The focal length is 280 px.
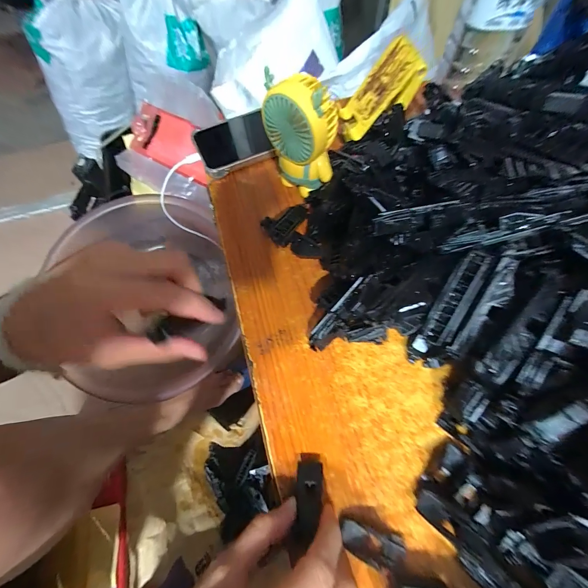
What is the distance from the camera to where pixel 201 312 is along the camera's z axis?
0.178m

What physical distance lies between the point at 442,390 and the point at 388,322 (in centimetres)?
7.3

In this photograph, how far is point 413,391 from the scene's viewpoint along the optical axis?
226 mm

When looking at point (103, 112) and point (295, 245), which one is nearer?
point (295, 245)

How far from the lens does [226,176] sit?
1.106 feet

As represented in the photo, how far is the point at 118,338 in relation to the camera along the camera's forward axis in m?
0.168

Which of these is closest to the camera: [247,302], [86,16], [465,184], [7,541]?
[7,541]

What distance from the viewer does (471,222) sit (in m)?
0.219

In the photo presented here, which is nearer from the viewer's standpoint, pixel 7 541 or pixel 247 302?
pixel 7 541

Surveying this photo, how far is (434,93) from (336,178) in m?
0.165

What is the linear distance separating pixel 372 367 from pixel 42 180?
1.650 meters

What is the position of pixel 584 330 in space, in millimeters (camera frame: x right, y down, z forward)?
(171, 22, 164)

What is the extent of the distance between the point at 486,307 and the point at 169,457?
553mm

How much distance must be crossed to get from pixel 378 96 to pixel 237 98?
231 millimetres

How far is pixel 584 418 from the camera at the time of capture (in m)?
0.154

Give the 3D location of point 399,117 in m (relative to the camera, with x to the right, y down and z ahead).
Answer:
(0.106, -0.177, 0.281)

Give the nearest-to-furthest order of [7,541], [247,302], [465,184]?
[7,541] → [465,184] → [247,302]

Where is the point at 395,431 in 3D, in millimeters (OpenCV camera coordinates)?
(78, 106, 214)

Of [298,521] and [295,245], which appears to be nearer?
[298,521]

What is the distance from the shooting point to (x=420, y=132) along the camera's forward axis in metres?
0.256

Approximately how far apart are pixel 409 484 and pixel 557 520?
0.079 m

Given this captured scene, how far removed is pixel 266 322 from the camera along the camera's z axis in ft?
0.848

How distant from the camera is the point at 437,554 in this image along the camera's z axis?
0.599 ft
